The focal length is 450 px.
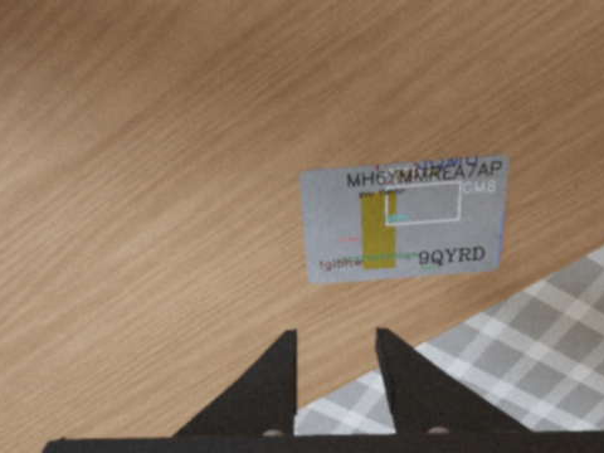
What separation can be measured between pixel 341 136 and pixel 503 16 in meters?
0.072

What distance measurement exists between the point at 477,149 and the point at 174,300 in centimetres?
14.9

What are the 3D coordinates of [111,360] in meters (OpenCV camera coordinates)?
(-0.095, 0.067, 0.226)

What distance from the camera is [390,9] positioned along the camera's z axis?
16.4cm

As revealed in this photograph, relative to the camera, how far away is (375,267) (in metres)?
0.205

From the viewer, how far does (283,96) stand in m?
0.176

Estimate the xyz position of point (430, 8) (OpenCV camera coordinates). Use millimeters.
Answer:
(46, -78, 164)

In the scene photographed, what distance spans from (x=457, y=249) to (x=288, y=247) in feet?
0.245

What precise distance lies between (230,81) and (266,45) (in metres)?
0.019

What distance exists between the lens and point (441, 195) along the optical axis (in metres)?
0.192

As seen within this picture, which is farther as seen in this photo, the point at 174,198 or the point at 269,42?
the point at 174,198

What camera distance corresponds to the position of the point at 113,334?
22.0 centimetres

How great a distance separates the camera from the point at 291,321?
21.7 cm

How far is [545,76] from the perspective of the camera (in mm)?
174

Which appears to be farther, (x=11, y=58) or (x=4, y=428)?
(x=4, y=428)

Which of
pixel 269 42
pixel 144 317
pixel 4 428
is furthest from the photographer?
pixel 4 428

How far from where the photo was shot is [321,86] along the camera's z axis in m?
0.174
